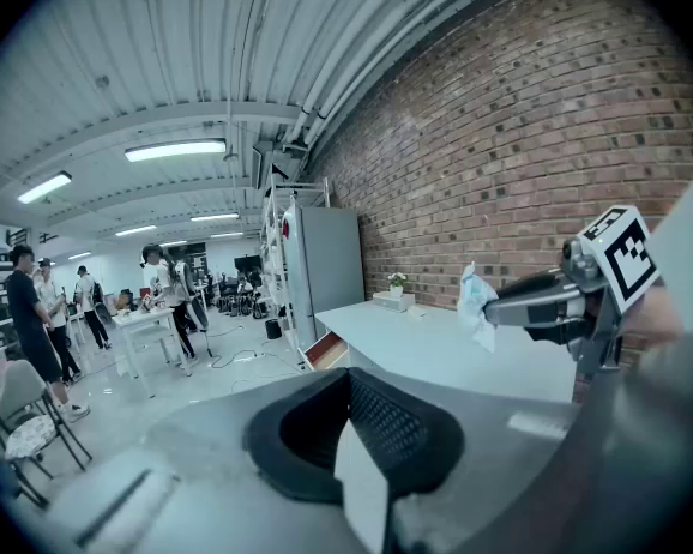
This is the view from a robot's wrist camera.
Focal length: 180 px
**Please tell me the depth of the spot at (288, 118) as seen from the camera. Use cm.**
Somewhere near 152.1 cm.

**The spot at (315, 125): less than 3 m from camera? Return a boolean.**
True

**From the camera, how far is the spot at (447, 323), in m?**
Roughly 0.770 m.

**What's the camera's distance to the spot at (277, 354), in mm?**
Close to 2038 mm.

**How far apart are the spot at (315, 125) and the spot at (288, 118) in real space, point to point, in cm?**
The distance is about 37.6 cm.

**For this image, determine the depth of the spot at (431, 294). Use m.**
Estimated at 1.047 m.

